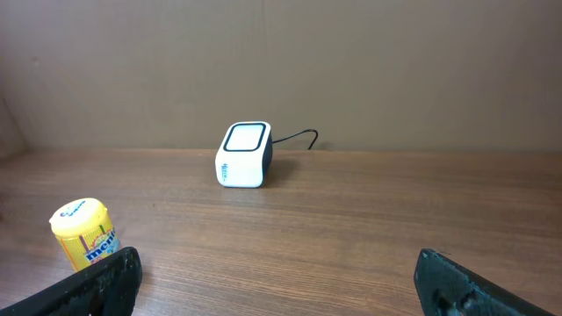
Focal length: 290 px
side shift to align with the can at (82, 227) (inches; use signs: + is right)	-9
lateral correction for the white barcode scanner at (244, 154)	left
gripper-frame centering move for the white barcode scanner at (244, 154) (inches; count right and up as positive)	(-2, -5)
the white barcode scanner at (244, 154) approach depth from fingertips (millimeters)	392
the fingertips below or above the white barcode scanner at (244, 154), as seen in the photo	below
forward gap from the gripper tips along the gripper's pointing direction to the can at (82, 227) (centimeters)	18
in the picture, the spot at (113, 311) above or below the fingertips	below
